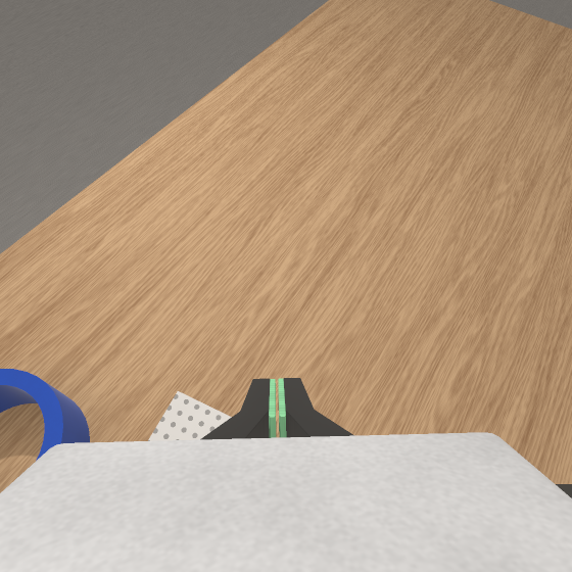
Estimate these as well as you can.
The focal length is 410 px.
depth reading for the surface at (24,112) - 178 centimeters
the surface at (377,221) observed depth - 42 centimeters
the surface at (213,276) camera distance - 38 centimeters
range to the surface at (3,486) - 28 centimeters
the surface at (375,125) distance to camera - 50 centimeters
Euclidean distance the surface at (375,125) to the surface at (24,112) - 187 centimeters
